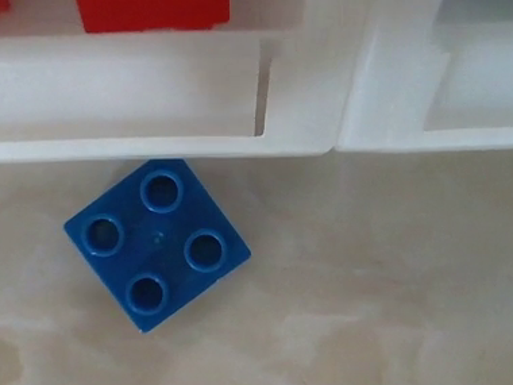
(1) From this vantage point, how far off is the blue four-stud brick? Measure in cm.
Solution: 12.1 centimetres
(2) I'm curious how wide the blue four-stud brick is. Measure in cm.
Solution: 3.1 centimetres
